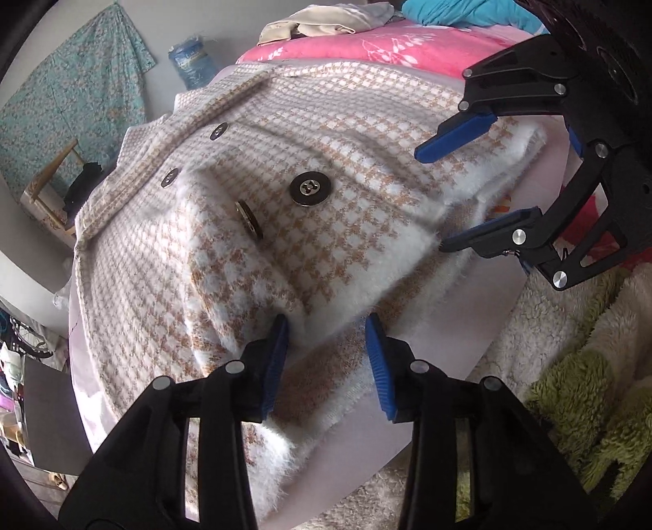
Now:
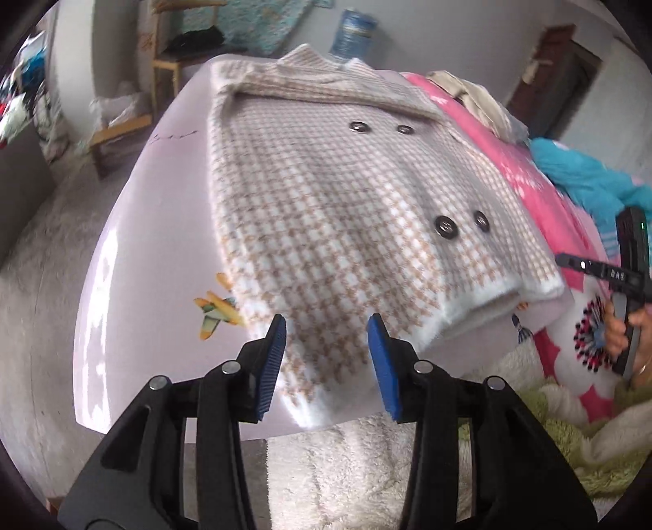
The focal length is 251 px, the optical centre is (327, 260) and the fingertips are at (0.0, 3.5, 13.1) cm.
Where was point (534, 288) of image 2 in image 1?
[498, 167]
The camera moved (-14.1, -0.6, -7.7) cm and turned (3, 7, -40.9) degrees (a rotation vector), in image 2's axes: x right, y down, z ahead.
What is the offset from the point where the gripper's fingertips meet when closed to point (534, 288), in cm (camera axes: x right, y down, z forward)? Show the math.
Match in image 1: (498, 167)
Lens distortion: too large to triangulate
Estimated depth: about 22.6 cm
Right of the camera: about 25.0 cm
Down from the camera: about 3.4 cm
From the fingertips = (right, down, depth) - fingertips = (25.0, 3.4, 22.6) - (0.0, 3.5, 13.1) = (25.0, -0.1, 9.5) cm
Between the fingers? no
